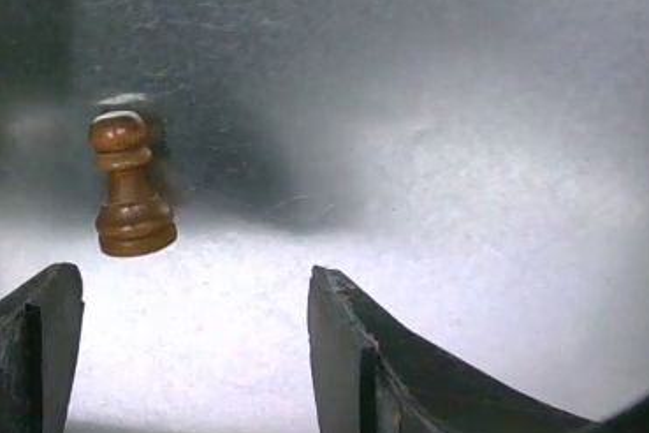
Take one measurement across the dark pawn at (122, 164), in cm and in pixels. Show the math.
True span ~ 3.1 cm
Edge pixels: (111, 106), (141, 255)
Span in pixels = sqrt((141 - 111)**2 + (255 - 106)**2) = 152 px
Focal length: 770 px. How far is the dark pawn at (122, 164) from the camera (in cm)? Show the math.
Depth = focal length * true span / span in pixels = 770 * 3.1 / 152 = 15.7 cm
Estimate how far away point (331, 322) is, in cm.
11.4
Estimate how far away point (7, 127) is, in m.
0.159
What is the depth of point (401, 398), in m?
0.080
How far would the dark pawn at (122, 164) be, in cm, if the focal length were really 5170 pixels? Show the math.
Depth = focal length * true span / span in pixels = 5170 * 3.1 / 152 = 105.4 cm
